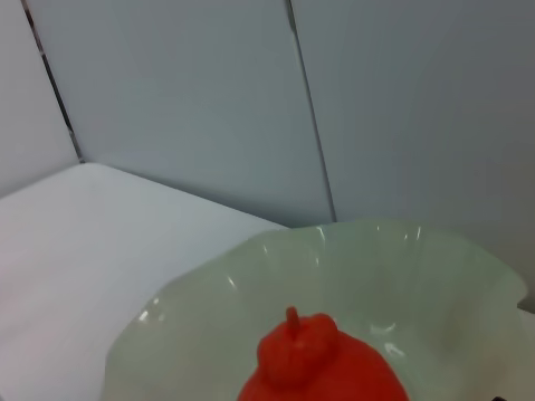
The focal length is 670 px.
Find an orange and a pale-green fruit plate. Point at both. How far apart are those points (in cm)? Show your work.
Orange: at (314, 366), depth: about 29.4 cm
Pale-green fruit plate: at (443, 277), depth: about 39.4 cm
Offset in the image plane: about 7.5 cm
Depth offset = 39.4 - 29.4 = 10.0 cm
Straight-line distance = sqrt(offset in the image plane^2 + depth offset^2) = sqrt(7.5^2 + 10.0^2) = 12.5 cm
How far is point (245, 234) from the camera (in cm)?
56.4
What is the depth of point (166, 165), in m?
0.69
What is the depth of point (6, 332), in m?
0.49
